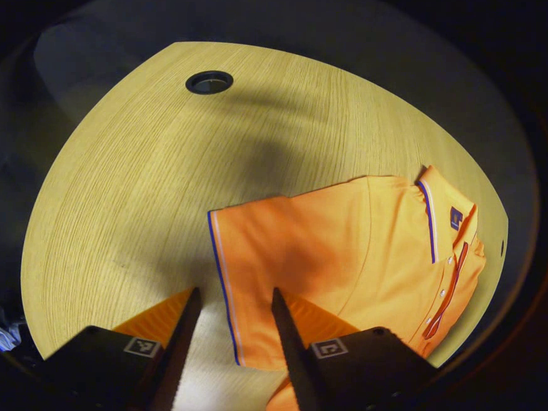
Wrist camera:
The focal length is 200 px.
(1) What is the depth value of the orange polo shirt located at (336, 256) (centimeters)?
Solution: 15.4
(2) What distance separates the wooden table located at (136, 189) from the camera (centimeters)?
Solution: 13.9
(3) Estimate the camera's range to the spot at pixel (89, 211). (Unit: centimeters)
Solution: 12.3
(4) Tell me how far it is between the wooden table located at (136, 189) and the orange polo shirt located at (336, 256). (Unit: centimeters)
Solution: 17.9
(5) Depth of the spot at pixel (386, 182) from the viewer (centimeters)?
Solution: 18.1
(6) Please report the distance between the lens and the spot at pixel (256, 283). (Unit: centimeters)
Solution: 13.9
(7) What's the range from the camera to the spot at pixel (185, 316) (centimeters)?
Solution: 9.0
